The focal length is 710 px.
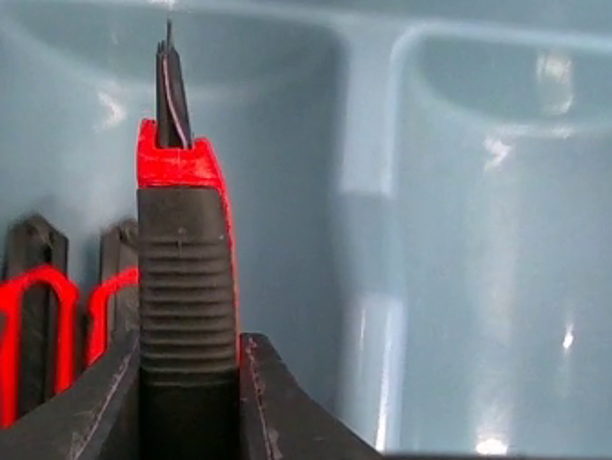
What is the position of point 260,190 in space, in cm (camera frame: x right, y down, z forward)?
(-1.5, -1.3, 22.8)

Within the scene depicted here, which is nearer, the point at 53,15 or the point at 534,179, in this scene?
the point at 53,15

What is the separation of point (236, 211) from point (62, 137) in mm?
61

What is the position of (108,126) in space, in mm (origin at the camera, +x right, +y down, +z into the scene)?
(-65, -34, 228)

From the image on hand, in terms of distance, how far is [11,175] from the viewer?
204 mm

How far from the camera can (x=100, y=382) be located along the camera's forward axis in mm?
108

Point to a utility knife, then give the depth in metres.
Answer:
(187, 259), 0.119 metres

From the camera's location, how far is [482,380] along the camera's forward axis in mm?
228

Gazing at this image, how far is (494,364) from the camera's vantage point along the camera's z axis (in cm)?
23.0

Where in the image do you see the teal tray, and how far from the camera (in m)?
(371, 113), 0.197 m

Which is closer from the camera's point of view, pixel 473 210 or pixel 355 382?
pixel 355 382

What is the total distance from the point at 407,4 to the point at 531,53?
0.129 feet

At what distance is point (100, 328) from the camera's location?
0.197 metres

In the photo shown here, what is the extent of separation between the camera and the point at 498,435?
22.5cm

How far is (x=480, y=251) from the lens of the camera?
0.773ft

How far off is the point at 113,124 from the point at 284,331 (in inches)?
3.42

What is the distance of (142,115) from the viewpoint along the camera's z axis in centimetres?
23.0

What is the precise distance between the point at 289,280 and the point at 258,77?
0.207 ft
